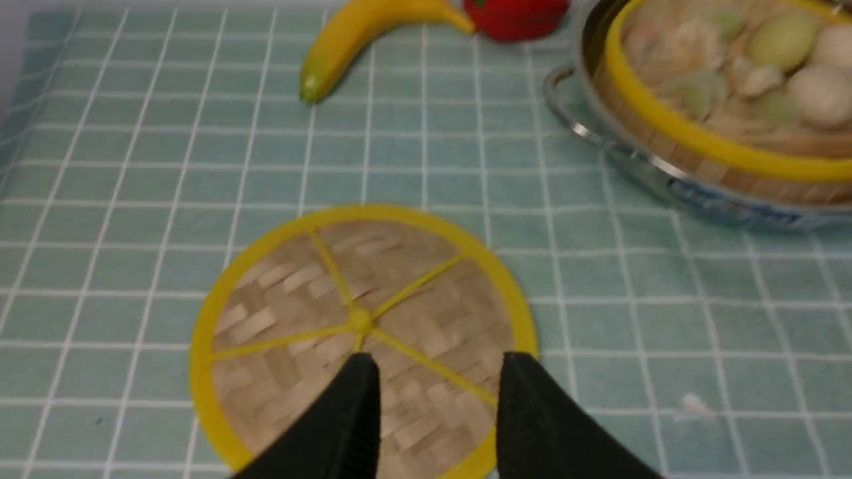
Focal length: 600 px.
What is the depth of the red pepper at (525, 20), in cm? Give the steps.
True size ≈ 8.1 cm
Edges: (472, 20), (561, 20)
Size in pixels = 561 - 472 = 89 px
Depth = focal length · true size / size in pixels = 600 · 8.1 / 89 = 54.6 cm
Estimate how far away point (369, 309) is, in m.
0.373
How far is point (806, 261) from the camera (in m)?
0.436
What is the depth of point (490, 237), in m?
0.444
